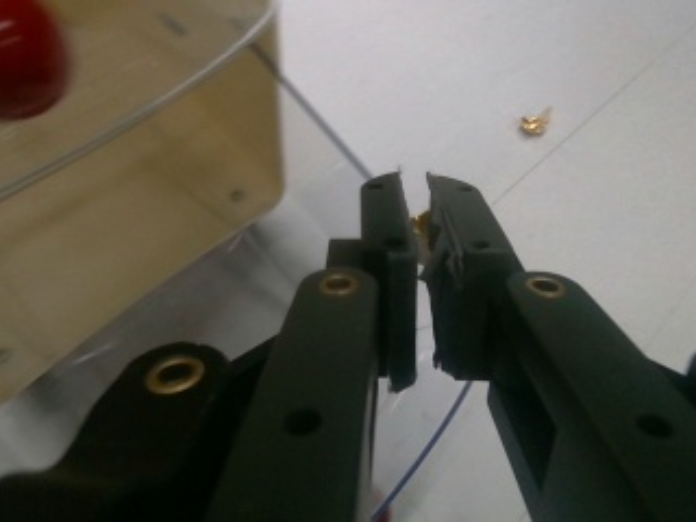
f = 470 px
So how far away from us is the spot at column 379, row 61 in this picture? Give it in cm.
25.6 centimetres.
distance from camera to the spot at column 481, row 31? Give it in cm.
27.4 centimetres.
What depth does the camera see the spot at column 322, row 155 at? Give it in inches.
8.9 inches.
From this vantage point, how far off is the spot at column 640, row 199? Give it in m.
0.229 metres.
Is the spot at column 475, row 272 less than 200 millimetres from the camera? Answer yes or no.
Yes.
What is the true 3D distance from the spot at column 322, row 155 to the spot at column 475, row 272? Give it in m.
0.156 metres.
